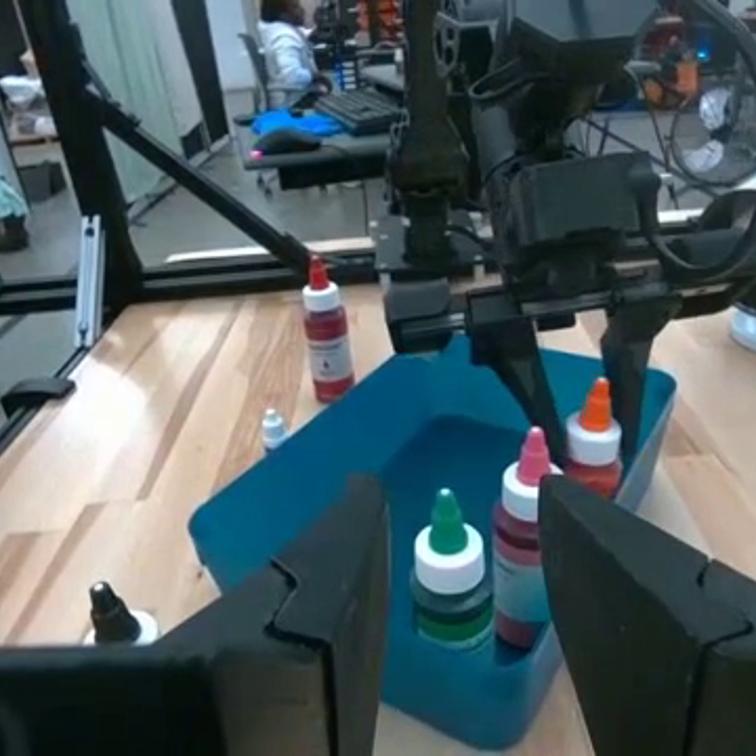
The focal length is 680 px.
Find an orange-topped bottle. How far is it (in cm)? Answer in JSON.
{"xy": [591, 429], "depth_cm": 32.2}
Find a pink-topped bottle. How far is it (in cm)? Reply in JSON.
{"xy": [519, 580], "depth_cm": 31.0}
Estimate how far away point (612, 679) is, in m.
0.077
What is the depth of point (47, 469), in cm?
51.9
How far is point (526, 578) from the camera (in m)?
0.307
